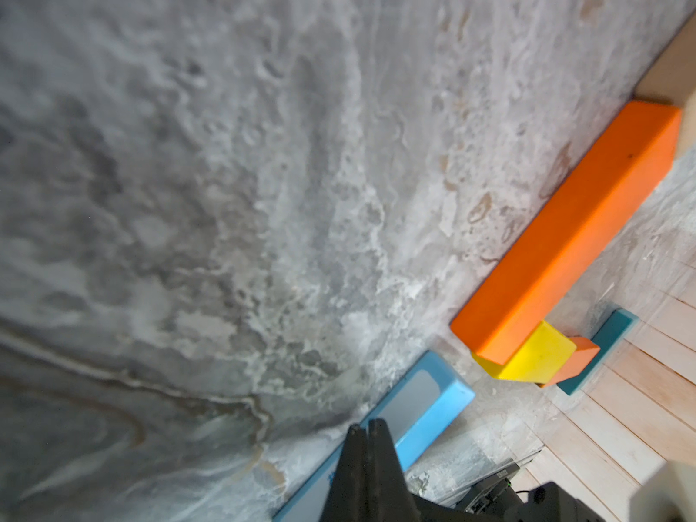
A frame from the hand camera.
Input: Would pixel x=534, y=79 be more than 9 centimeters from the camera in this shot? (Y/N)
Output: N
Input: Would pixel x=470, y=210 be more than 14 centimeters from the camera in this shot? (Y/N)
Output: N
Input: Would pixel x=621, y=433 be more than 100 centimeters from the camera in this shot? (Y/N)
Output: N
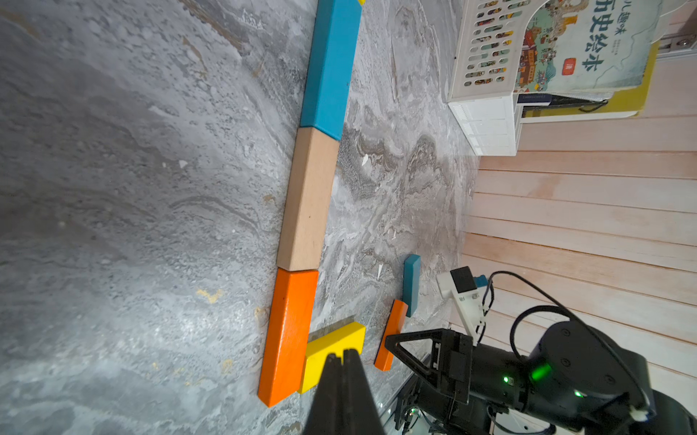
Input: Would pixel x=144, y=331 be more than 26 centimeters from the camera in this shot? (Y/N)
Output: N
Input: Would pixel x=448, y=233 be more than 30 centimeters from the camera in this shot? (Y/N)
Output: Y
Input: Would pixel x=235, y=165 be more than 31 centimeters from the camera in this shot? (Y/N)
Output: N
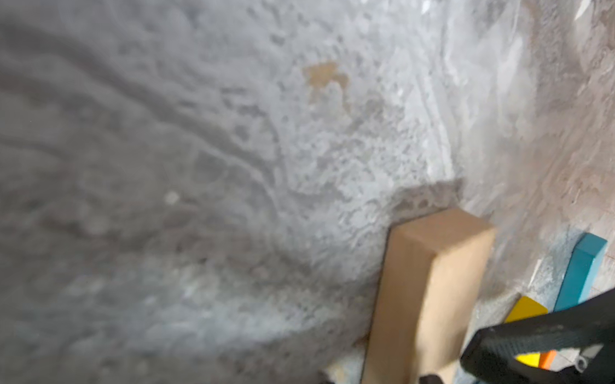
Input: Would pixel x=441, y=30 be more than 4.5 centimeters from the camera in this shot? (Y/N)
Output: Y
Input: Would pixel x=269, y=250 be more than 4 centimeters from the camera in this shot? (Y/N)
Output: Y
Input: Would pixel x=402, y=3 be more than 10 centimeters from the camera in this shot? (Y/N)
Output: N
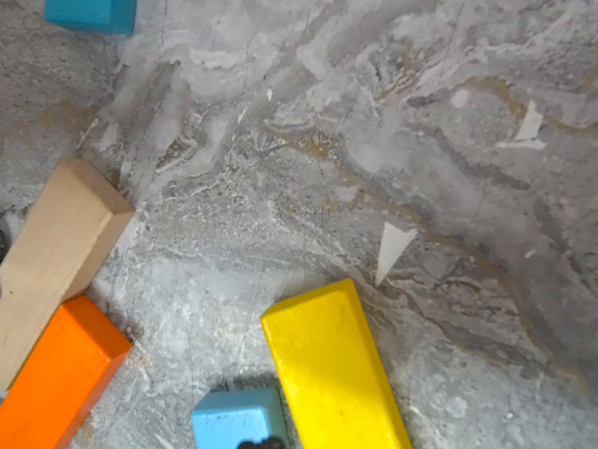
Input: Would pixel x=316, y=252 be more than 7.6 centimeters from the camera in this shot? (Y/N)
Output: Y
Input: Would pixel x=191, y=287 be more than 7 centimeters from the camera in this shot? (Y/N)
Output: Y
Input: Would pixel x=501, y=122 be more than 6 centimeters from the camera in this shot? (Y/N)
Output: Y
